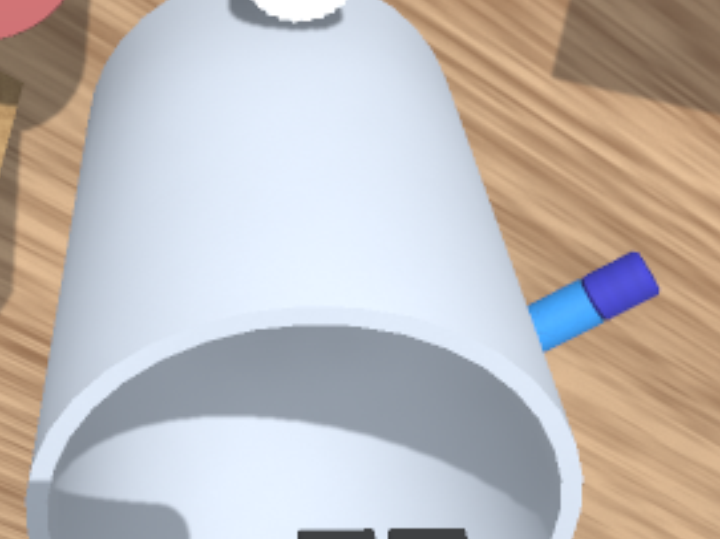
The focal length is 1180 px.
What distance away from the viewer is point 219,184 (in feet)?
0.56

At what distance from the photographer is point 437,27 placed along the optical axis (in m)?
0.24

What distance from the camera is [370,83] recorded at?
201mm

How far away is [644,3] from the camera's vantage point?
245 millimetres

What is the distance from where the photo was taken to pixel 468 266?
170 mm

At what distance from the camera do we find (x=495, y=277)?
175 millimetres

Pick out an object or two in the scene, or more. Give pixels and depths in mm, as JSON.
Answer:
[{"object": "mug", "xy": [304, 423], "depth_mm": 238}]

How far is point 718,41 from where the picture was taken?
0.25 metres

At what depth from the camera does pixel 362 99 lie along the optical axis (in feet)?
0.64
